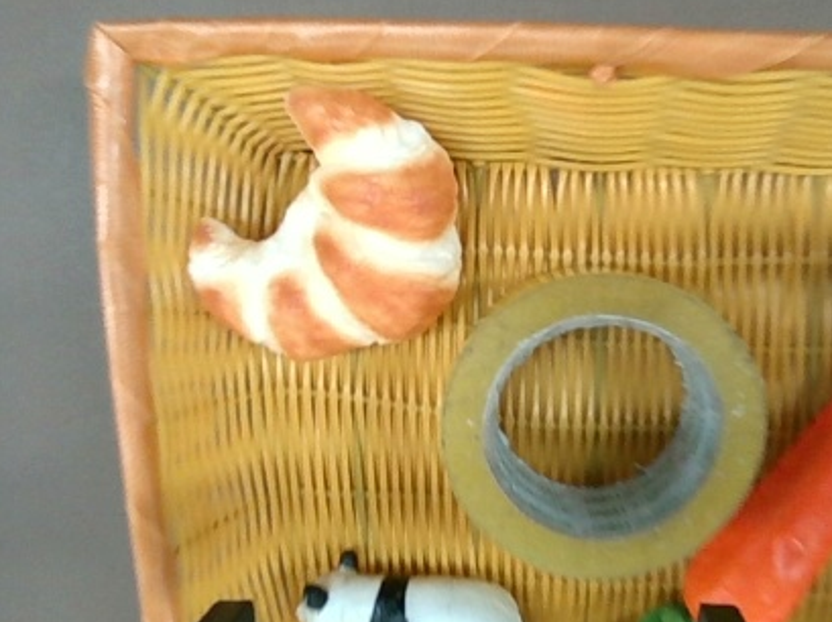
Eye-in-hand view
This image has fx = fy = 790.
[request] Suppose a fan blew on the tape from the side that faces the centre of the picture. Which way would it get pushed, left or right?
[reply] Right
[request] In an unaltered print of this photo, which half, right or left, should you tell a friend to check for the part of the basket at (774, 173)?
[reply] Right
